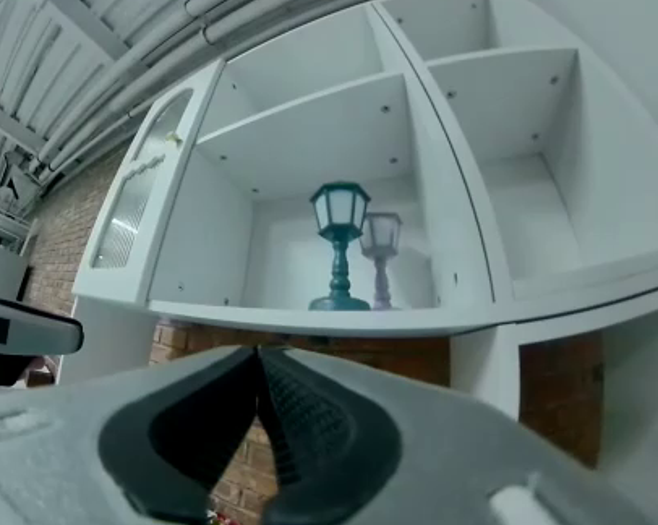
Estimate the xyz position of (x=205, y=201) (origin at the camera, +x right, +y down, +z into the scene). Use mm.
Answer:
(-237, -115, 420)

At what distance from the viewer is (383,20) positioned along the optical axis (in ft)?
1.145

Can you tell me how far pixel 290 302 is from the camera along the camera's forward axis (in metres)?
0.501

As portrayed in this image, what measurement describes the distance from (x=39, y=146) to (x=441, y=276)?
12.406 feet

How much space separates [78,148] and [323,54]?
233.7 cm

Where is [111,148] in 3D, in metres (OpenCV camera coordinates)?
(-1.789, -0.929, 1.363)

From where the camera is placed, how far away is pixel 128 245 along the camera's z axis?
0.342 meters

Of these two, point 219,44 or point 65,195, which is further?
point 65,195

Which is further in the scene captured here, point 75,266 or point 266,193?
point 75,266

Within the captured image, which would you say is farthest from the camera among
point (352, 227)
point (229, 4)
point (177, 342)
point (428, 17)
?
point (229, 4)

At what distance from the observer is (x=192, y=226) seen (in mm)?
386

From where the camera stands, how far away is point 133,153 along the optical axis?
0.457 m

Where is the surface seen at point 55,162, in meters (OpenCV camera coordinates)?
(-2.634, -0.905, 1.305)

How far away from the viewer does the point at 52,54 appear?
654 mm

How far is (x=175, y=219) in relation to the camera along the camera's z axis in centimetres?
34.8

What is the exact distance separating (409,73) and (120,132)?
6.852ft

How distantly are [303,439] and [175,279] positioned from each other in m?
0.357

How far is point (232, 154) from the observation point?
425mm

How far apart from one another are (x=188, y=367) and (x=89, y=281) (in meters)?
0.479

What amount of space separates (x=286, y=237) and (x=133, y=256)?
1.065 ft

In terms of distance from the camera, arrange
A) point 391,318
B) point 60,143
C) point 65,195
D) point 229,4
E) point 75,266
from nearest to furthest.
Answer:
point 391,318 < point 229,4 < point 75,266 < point 60,143 < point 65,195

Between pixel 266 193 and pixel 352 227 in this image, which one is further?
pixel 266 193

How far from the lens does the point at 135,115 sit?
1111mm
